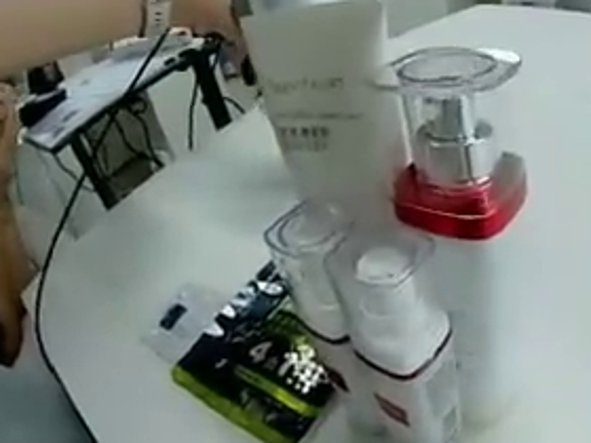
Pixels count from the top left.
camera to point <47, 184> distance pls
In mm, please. 1458 mm
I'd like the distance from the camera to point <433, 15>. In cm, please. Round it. 240 cm
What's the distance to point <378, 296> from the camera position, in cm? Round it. 12 cm
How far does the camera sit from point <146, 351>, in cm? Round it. 32 cm
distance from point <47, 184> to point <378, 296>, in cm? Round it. 164 cm
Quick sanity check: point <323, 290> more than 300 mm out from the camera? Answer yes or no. no
